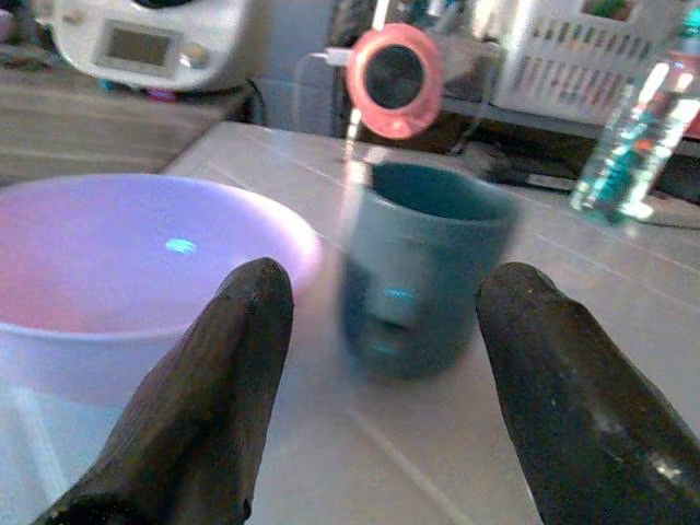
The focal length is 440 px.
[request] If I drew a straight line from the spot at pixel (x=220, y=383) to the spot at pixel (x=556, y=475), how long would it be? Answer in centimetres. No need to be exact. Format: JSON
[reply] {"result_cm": 5}
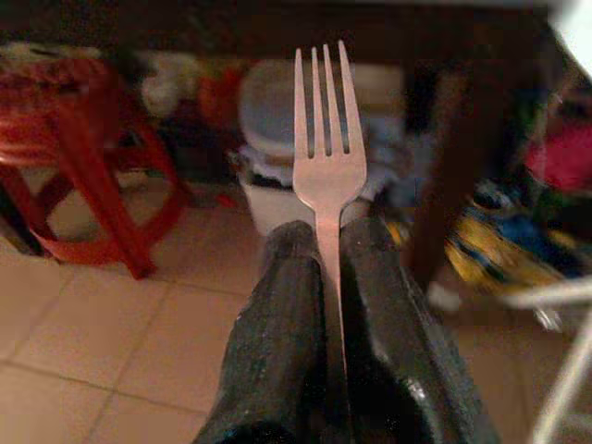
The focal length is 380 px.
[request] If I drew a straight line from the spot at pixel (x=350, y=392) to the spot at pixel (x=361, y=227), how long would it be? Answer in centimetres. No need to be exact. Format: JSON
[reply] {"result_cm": 4}
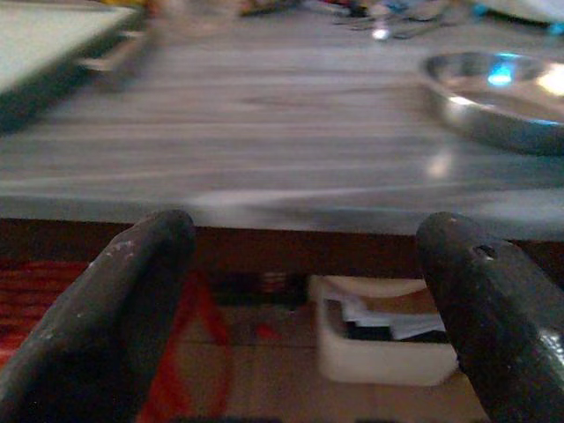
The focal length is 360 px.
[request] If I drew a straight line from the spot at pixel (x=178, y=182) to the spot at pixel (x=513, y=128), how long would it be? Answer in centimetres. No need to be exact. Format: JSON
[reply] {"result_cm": 18}
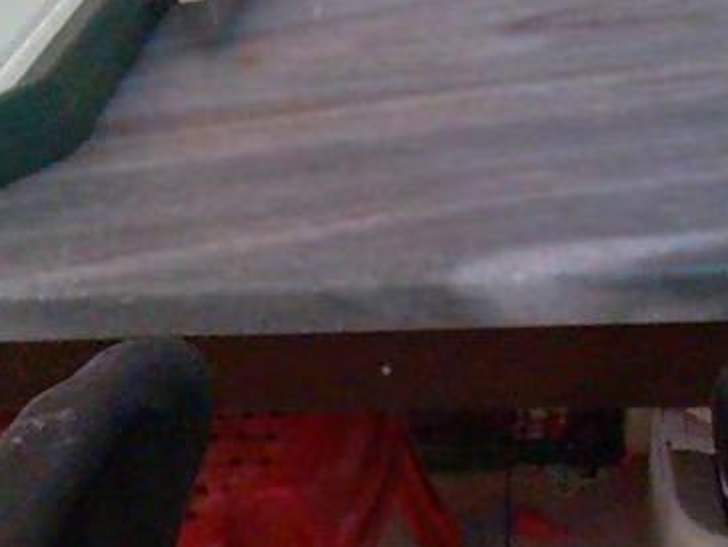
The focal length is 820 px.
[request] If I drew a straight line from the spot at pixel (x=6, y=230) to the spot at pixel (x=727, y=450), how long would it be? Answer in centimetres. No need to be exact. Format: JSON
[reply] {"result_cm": 20}
